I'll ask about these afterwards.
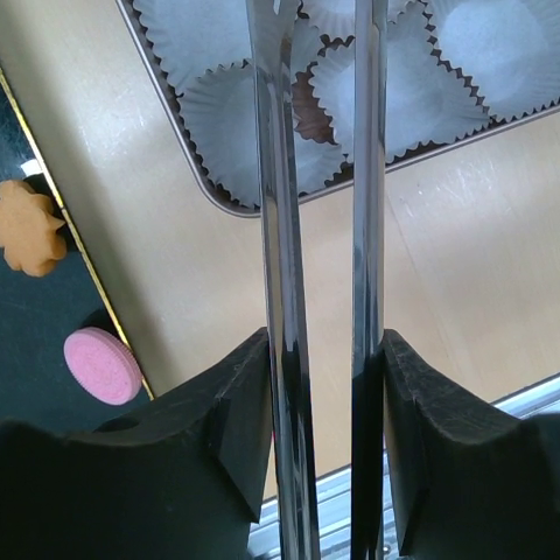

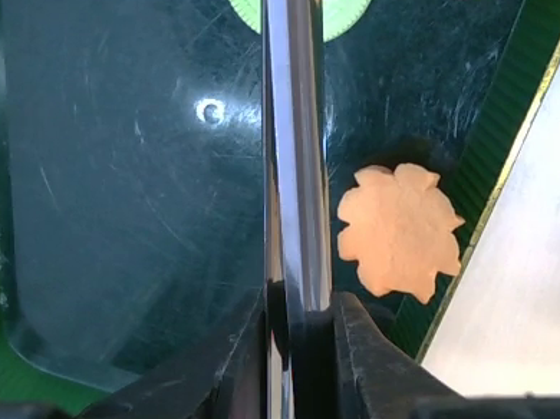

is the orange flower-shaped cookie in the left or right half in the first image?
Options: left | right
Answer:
left
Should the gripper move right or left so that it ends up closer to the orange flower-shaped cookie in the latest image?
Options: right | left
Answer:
right
